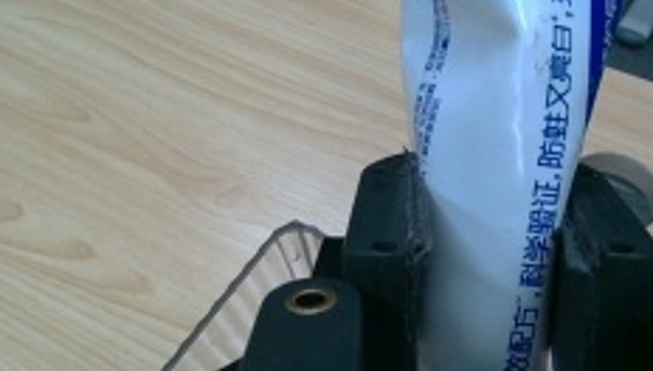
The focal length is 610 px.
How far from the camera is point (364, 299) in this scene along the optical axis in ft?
0.252

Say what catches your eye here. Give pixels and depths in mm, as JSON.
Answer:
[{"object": "upright toothpaste tube", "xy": [522, 102], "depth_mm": 76}]

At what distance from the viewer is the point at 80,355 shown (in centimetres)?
28.2

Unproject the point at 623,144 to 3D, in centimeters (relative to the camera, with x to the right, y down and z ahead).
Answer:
(15.7, -2.2, 30.4)

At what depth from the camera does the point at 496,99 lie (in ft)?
0.255

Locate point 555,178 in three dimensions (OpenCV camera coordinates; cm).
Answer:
(3.0, -0.1, 7.7)

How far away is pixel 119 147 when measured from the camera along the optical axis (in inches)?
13.82

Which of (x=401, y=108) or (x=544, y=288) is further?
(x=401, y=108)

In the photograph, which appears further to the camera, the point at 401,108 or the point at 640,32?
the point at 640,32

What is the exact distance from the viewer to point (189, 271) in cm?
29.9

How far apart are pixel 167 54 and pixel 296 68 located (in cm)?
8.2

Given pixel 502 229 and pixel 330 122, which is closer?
pixel 502 229

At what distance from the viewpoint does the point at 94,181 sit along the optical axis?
33.9 cm

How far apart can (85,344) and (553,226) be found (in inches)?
9.98

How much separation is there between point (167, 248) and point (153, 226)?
16mm

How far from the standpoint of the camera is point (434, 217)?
0.284 feet

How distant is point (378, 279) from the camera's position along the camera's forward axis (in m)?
0.076
